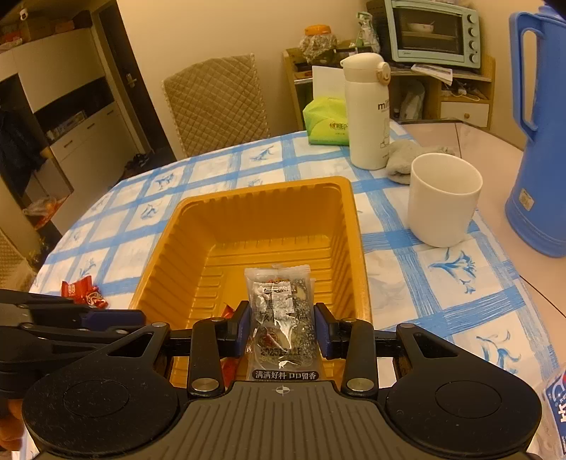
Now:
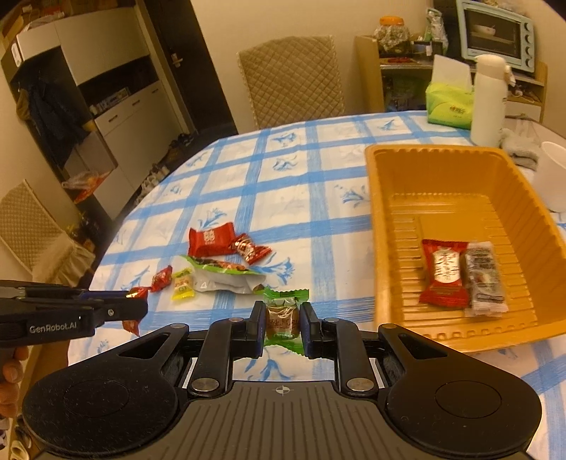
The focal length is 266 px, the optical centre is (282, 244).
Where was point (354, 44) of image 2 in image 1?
[282, 58]
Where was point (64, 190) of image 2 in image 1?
[26, 216]
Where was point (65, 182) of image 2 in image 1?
[26, 209]
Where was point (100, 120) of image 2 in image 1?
[56, 147]
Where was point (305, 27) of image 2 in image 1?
[231, 46]
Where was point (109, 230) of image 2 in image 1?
hidden
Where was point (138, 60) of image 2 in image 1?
[93, 83]
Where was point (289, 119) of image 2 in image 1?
[214, 143]
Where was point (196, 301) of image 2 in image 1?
hidden
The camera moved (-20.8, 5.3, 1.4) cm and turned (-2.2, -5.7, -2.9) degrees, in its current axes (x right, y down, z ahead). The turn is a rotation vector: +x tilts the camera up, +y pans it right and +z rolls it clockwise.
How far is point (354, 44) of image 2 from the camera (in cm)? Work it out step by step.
Same point in image 1: (282, 58)
Lens distortion: too large to triangulate
Depth ≈ 99.1 cm
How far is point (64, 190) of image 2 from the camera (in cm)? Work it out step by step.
Same point in image 1: (26, 216)
Lens distortion: too large to triangulate
Depth ≈ 164.1 cm
